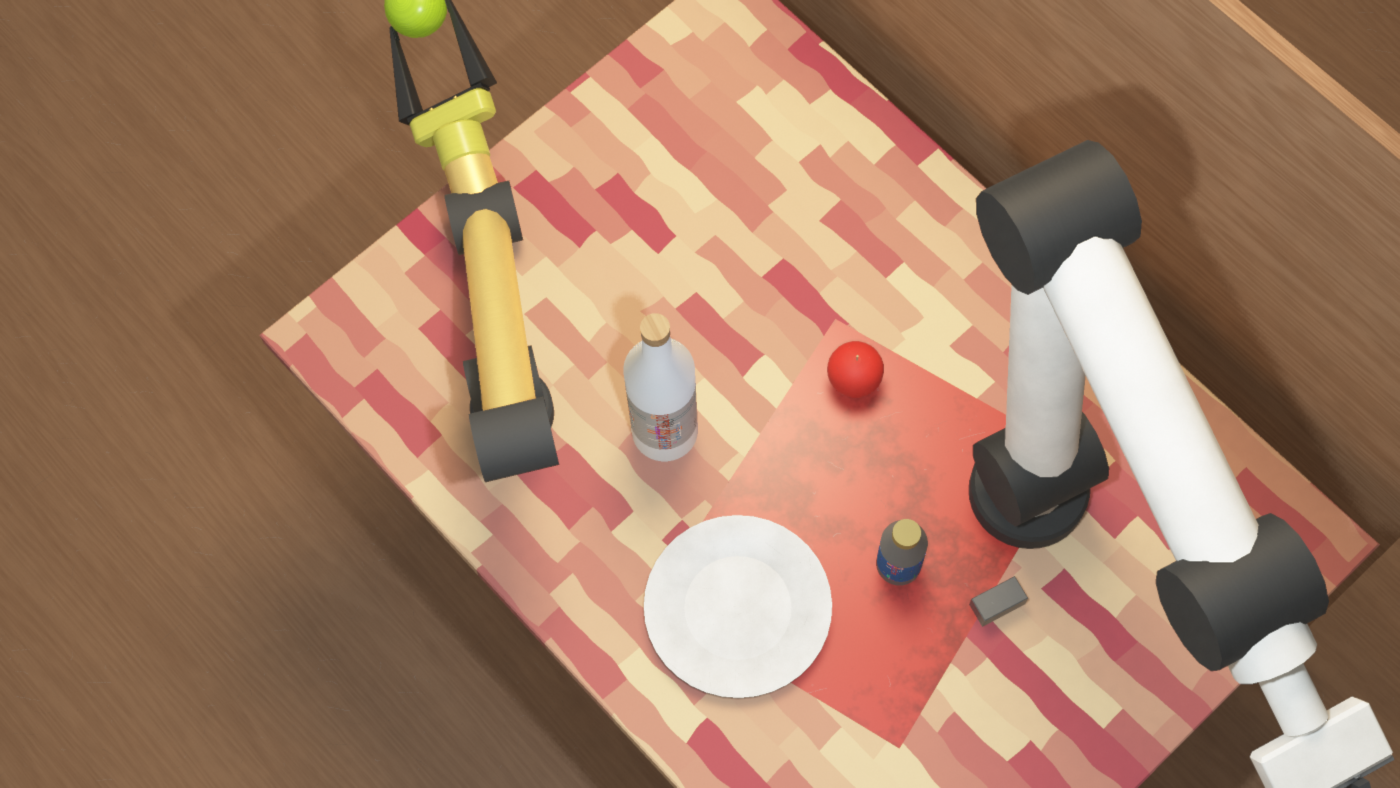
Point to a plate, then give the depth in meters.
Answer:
[737, 606], 2.257 meters

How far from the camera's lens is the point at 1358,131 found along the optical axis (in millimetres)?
1869

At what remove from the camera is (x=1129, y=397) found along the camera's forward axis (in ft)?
5.831

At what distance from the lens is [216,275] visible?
3.109 meters

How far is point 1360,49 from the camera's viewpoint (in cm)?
321.7

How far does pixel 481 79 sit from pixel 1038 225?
862mm

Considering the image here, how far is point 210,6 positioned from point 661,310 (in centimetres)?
127.2

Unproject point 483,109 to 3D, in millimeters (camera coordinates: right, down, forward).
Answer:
(-254, -333, 2390)

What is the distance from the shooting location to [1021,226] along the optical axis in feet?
5.791

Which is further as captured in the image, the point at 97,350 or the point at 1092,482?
the point at 97,350

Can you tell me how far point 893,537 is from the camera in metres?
2.169

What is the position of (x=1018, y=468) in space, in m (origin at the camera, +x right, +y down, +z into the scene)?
(0.335, 0.078, 2.149)

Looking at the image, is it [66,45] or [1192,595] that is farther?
[66,45]

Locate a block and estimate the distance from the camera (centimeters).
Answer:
[998, 601], 223.1 centimeters

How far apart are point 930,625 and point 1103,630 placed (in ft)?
0.623

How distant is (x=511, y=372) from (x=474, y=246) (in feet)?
0.794

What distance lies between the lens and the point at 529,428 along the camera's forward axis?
2.051 meters

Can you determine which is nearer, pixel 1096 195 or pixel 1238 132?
pixel 1096 195

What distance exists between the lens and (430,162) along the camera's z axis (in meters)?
3.173
